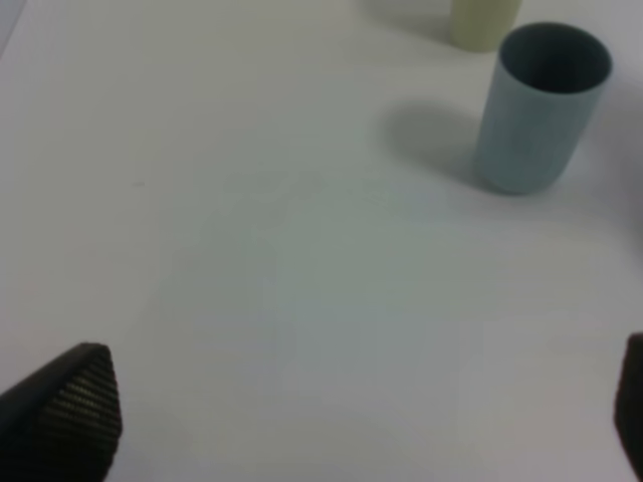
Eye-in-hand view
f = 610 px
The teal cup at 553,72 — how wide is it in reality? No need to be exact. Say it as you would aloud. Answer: Seven centimetres.
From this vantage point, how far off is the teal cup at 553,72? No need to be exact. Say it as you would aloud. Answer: Forty-three centimetres.
